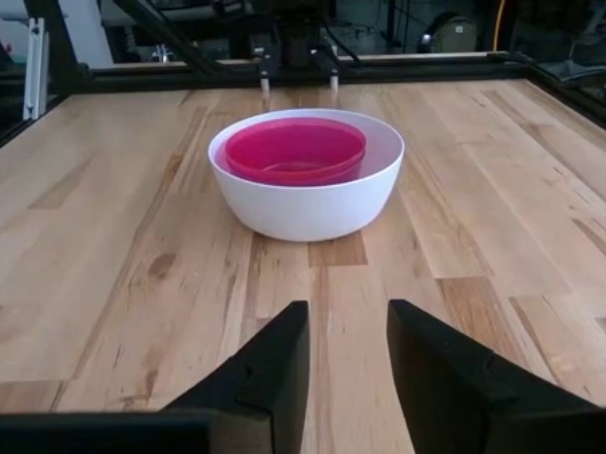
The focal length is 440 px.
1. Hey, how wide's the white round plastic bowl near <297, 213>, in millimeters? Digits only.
138
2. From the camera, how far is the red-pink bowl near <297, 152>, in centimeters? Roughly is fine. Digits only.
43
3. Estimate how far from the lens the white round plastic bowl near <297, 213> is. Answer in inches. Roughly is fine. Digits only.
13
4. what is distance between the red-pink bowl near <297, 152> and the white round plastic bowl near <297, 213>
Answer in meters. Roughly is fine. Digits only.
0.13
